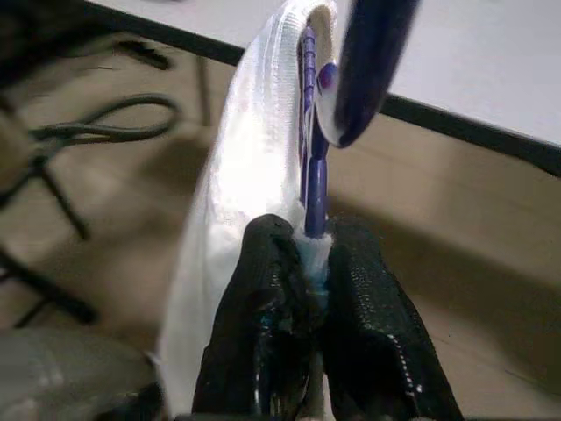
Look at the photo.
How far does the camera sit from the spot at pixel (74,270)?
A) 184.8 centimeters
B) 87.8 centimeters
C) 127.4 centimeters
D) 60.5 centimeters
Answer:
B
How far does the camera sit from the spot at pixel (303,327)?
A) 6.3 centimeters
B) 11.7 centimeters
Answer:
A
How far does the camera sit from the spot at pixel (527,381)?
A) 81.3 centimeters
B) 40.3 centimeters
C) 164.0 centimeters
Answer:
A
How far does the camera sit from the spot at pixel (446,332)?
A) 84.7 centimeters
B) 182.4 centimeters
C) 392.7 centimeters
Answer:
A
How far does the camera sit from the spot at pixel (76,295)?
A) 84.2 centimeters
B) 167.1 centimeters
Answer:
A
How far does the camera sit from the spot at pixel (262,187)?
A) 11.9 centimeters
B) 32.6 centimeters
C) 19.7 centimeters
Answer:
A
